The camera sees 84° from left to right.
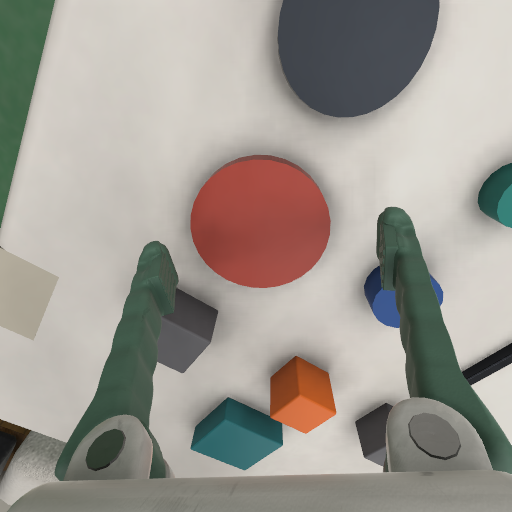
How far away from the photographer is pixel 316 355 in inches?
11.27

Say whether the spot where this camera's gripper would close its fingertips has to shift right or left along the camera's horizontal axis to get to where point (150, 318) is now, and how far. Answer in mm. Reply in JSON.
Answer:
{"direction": "left", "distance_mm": 57}

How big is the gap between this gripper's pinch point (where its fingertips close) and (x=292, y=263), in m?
0.044

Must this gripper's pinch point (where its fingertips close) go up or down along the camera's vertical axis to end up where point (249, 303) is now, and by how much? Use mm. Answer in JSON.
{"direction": "down", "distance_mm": 48}

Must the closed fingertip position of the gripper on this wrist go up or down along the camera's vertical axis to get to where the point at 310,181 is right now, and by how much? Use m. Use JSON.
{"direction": "up", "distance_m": 0.043}

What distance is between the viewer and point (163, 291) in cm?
14.9

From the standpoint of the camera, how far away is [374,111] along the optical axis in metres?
0.175

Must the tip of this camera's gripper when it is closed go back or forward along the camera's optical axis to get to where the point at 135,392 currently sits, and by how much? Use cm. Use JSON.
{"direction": "back", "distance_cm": 8.3}

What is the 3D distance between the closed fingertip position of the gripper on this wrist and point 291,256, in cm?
4.0

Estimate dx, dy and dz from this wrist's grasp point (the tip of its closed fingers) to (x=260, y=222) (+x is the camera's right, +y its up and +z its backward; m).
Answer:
(-0.006, 0.018, -0.022)

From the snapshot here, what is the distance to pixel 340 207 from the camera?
0.207 metres

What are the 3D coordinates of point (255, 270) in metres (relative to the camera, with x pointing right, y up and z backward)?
(0.000, -0.011, -0.219)

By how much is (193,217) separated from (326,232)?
9.5 centimetres

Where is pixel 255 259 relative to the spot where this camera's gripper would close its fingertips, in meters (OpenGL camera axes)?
(-0.009, -0.008, -0.038)

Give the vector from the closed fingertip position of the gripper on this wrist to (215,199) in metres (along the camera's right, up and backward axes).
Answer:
(-0.036, 0.033, -0.016)

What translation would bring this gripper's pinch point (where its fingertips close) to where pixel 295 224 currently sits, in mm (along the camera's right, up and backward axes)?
(19, 17, -22)

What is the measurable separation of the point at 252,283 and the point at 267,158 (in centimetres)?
9.6

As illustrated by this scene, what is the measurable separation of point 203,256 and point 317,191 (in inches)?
3.77

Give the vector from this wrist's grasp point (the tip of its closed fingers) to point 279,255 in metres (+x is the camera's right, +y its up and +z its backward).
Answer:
(0.009, -0.005, -0.035)

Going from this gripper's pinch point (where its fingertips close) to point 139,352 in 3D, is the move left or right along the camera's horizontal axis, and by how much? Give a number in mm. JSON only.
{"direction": "left", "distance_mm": 53}
